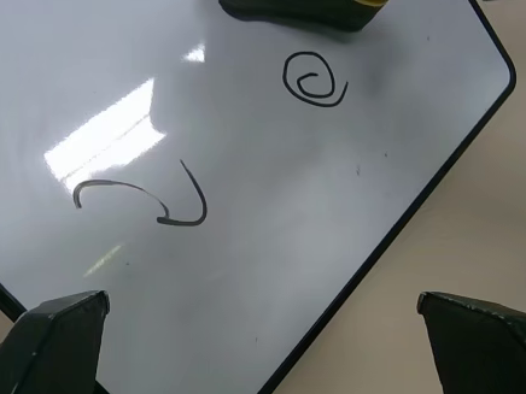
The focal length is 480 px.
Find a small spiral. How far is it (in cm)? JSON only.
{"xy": [301, 93], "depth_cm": 20.2}
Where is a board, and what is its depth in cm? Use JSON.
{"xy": [171, 156], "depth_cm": 17.4}
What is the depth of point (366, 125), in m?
0.21
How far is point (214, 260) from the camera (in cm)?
17.7
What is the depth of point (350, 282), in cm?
20.1
